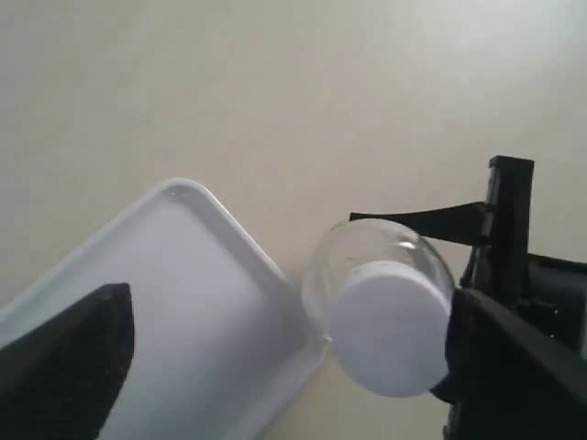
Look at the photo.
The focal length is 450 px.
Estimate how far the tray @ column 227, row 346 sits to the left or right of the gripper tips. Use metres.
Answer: 0.054 m to the left
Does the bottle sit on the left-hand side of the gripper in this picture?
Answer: no
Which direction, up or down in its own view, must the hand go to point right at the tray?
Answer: down
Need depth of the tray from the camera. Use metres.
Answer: 0.363 m
